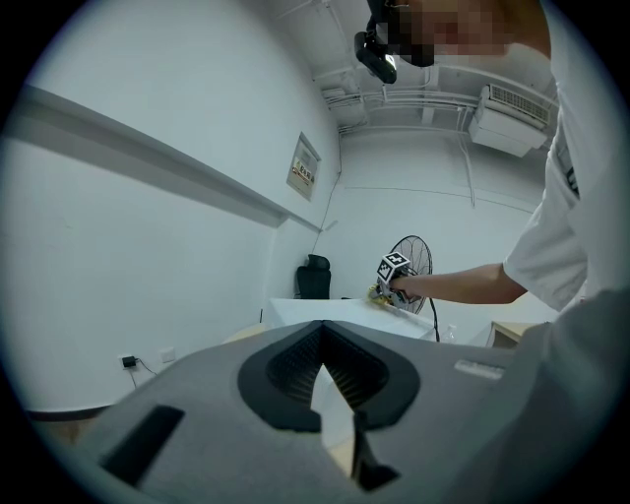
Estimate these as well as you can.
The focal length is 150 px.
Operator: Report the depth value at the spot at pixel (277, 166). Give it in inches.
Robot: about 39.9 in
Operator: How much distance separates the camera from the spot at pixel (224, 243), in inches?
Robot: about 36.1 in
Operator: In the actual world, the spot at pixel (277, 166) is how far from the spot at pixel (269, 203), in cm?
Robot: about 28.4 cm
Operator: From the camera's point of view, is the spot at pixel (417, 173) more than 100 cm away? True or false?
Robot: true
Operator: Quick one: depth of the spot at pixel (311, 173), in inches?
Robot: about 58.7 in
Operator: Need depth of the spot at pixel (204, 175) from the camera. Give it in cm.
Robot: about 69.7 cm
